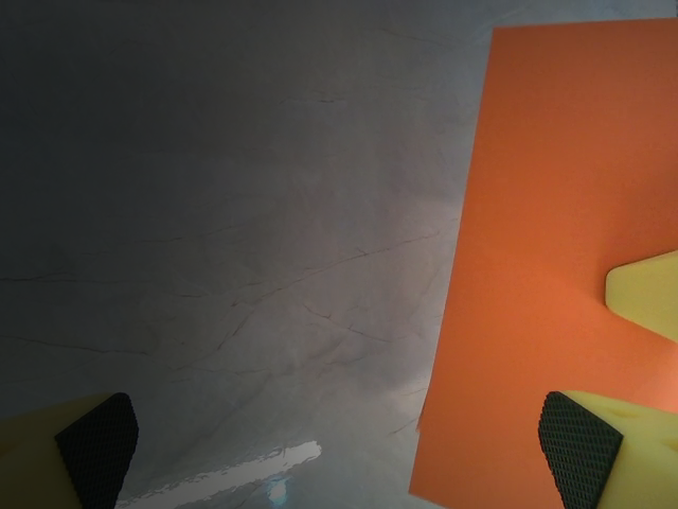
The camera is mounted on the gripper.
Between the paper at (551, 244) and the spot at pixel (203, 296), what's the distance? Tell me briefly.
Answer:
My estimate is 143 millimeters.
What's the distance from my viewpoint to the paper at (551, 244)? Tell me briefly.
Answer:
169 millimeters from the camera.
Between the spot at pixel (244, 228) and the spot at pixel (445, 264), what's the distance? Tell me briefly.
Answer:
Straight line: 134 millimeters.
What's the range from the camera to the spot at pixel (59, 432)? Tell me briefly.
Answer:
That's 70 millimeters.
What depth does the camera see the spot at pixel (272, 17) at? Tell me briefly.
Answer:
The spot at pixel (272, 17) sits about 193 millimeters away.
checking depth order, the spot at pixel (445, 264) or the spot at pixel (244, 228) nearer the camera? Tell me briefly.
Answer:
The spot at pixel (244, 228), it seems.
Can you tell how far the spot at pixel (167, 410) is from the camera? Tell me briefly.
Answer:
Maybe 159 millimeters.
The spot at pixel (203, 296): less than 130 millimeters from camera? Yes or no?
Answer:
no
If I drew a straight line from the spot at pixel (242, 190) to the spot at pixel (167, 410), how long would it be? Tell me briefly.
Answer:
Approximately 94 millimeters.
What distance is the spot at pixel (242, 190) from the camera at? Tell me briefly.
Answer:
Approximately 180 millimeters.
